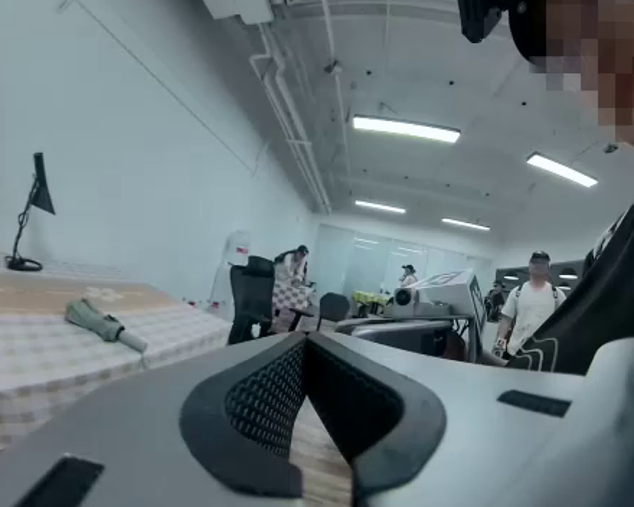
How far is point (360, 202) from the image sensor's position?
5209 mm

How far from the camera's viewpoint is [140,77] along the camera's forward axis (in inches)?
36.52

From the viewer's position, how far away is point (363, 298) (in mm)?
4760

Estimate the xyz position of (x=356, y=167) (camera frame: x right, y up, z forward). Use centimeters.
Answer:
(93.1, 195.3, 471.6)

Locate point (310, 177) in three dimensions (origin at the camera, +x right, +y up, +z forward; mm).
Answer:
(-109, 1340, 3698)

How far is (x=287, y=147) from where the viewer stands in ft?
10.967

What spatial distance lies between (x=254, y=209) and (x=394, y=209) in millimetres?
3507

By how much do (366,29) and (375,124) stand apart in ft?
3.499

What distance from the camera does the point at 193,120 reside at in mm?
1517

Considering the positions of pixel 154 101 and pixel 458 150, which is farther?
pixel 458 150

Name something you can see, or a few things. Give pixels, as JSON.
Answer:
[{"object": "umbrella", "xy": [104, 324]}]

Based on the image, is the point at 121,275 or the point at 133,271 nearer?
the point at 121,275

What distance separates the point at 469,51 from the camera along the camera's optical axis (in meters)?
1.440

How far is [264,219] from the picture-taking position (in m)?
3.233

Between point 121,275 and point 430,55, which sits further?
point 430,55

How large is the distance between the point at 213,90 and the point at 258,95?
835mm

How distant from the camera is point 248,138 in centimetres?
233.7

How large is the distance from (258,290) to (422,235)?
4.726m
